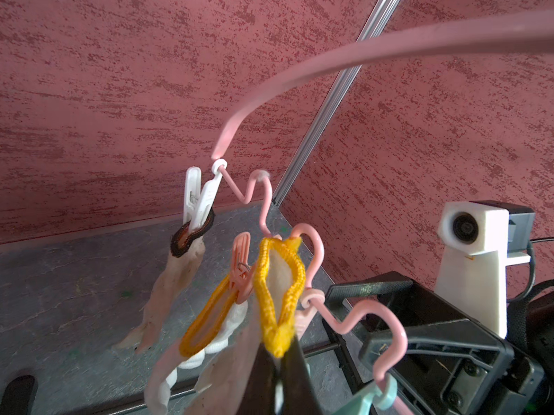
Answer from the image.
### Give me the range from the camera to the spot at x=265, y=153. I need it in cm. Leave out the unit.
70.5

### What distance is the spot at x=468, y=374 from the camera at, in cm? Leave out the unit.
13.8

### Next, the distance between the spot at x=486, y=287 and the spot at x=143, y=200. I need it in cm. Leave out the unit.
60.7

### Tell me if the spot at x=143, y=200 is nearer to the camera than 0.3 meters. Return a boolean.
false

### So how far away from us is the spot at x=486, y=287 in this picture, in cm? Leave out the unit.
16.2

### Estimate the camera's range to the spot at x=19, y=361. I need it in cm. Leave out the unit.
33.7

